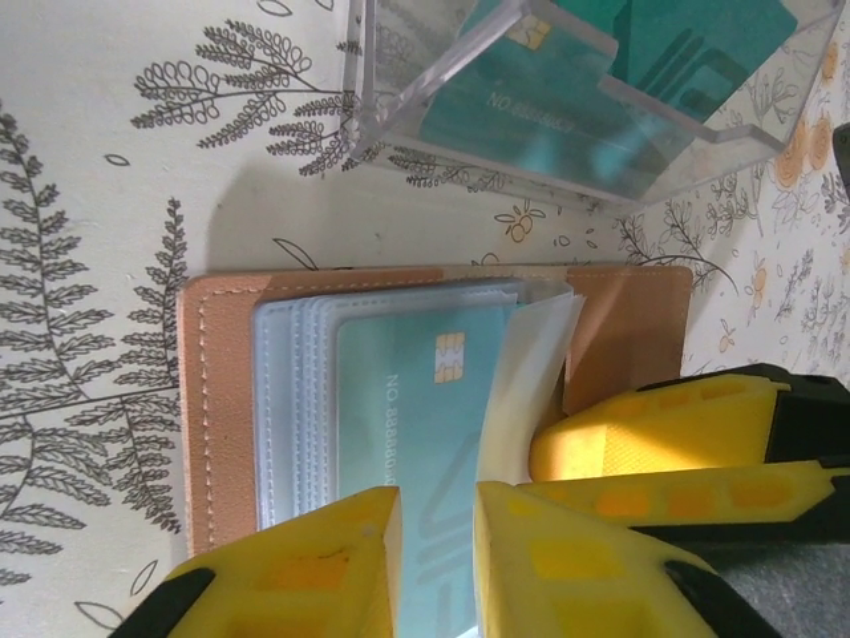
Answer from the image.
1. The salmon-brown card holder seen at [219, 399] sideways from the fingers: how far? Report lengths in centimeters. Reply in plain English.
Lining my fingers up with the salmon-brown card holder seen at [219, 399] takes a sideways move of 4.0 centimeters left.
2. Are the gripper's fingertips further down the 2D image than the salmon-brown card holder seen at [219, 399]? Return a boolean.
True.
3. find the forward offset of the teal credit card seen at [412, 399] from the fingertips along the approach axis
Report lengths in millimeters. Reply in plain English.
In the gripper's forward direction, the gap from the tips to the teal credit card seen at [412, 399] measures 23 millimeters.
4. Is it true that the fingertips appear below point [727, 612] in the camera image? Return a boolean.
False.
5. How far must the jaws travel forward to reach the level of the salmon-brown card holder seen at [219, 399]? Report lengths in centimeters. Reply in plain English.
Looking down the gripper's axis, the fingertips are behind the salmon-brown card holder seen at [219, 399] by 0.8 centimeters.
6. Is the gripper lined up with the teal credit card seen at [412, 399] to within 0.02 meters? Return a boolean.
true
